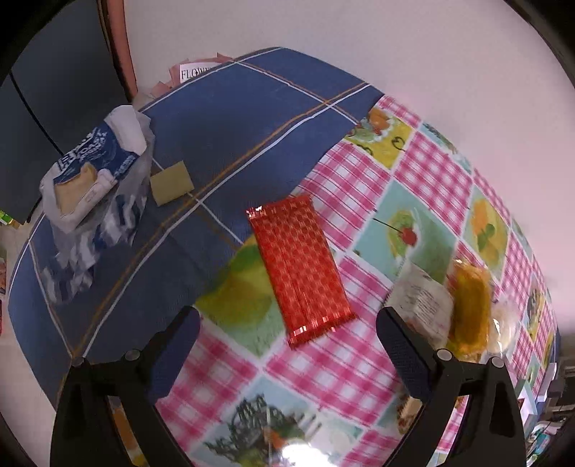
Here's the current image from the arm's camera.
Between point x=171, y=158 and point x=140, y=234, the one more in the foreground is point x=140, y=234.
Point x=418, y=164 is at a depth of 0.243 metres.
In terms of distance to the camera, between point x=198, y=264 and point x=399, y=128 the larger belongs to point x=399, y=128.
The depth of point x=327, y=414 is 0.145 metres.
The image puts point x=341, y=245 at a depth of 0.193 metres.
